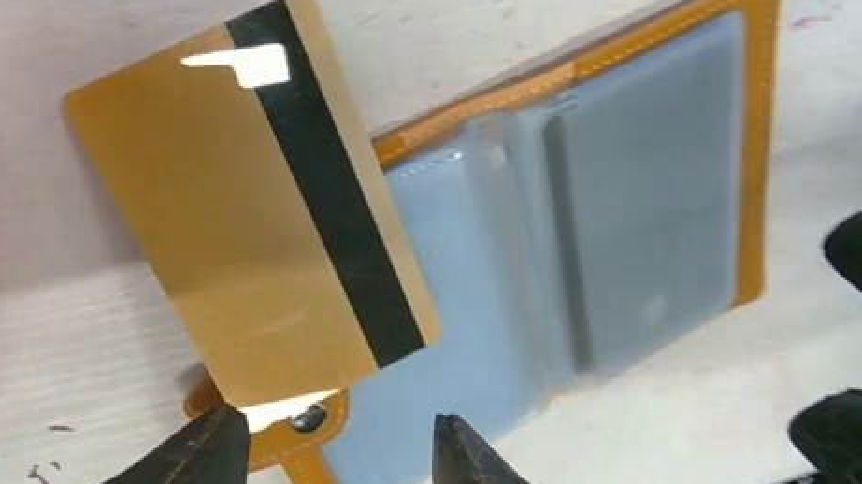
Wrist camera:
(1) Quick check: is the gold credit card narrow enough for fingers that open to 10 cm?
Solution: yes
(2) Which way, left or right, should the gold credit card be dragged across the image to reach the card holder at 580,180?
Solution: right
